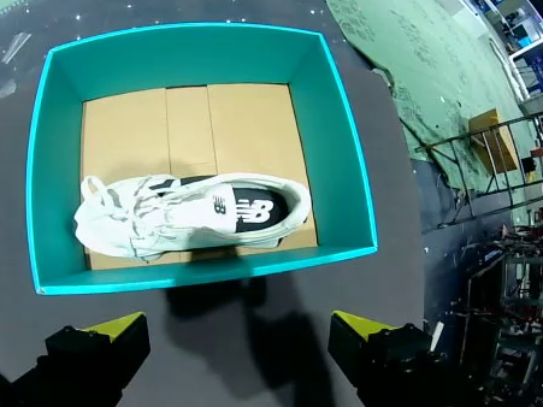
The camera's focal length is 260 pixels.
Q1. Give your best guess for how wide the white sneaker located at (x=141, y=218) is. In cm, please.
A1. My estimate is 7.5cm.

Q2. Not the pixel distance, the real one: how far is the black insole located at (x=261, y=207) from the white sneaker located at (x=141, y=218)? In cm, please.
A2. Just about 14.9cm.

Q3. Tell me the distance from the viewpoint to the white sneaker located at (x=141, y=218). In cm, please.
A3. It's 26.1cm away.

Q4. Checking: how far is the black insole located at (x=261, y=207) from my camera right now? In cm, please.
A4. Roughly 32.4cm.

